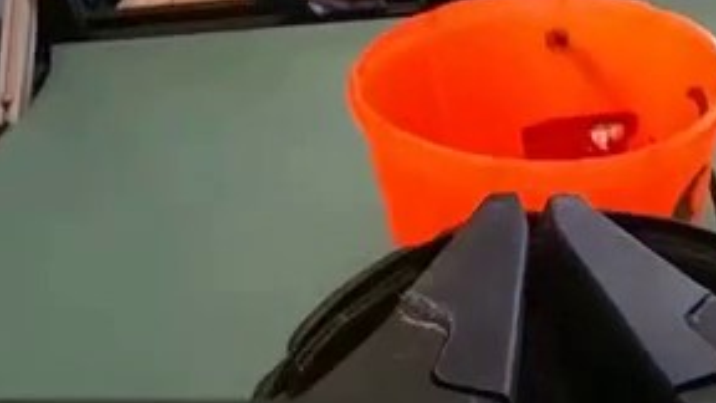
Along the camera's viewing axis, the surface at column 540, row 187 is 30.7 cm out.
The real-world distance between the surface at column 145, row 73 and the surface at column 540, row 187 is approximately 51.3 cm.
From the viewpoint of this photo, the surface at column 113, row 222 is 55.7 cm away.
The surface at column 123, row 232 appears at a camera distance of 54.7 cm.
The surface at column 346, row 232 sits 50.8 cm from the camera.
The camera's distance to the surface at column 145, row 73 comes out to 73.8 cm.
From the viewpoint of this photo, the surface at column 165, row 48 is 77.8 cm away.
